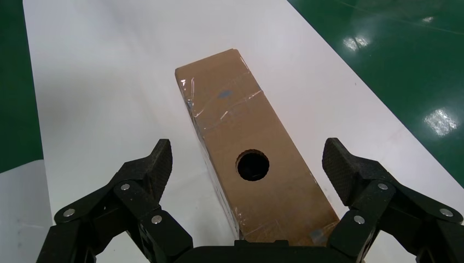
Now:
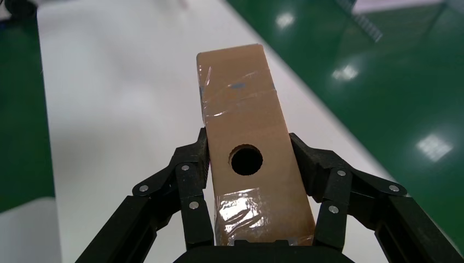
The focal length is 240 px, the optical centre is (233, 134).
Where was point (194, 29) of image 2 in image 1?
out of view
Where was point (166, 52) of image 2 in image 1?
out of view
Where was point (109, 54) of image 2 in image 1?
out of view
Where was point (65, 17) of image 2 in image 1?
out of view
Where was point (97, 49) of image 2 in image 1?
out of view
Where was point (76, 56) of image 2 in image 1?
out of view
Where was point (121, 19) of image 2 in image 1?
out of view
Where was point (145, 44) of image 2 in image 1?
out of view
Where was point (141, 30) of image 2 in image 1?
out of view
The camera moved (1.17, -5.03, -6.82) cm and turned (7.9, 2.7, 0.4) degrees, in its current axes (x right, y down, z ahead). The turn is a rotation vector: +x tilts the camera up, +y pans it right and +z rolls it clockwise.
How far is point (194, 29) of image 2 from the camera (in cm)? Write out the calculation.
Match in image 1: out of view, so can't triangulate
Depth ≈ 62.5 cm
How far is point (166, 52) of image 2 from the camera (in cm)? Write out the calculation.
Match in image 1: out of view, so can't triangulate
Depth ≈ 58.0 cm
